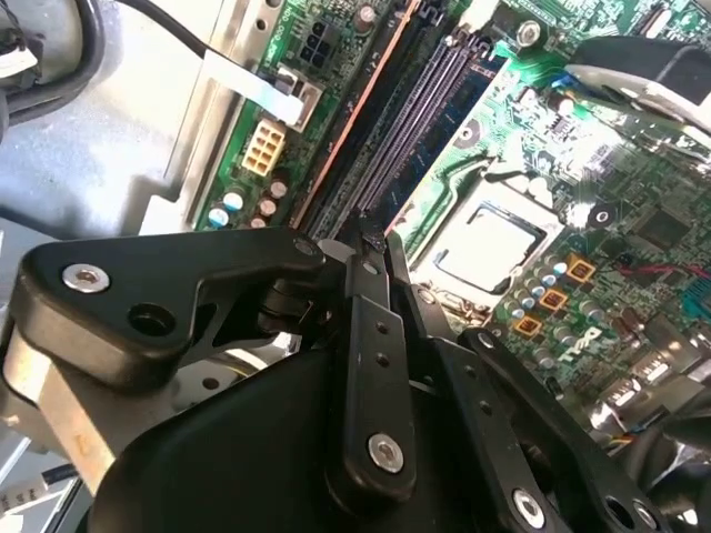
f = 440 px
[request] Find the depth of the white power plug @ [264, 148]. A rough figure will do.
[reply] roughly 0.16 metres
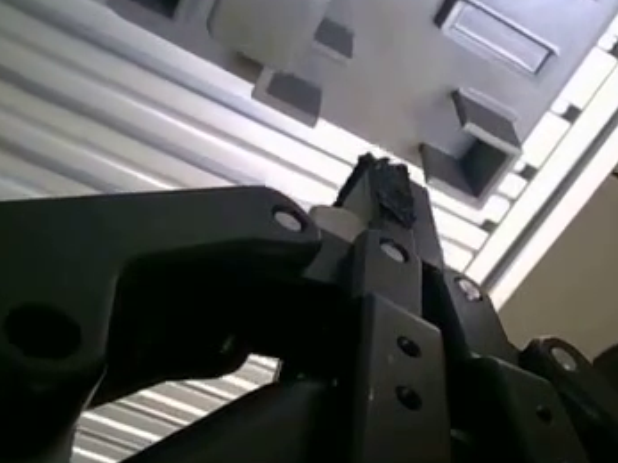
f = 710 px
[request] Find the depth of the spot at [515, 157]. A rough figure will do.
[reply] roughly 0.33 metres
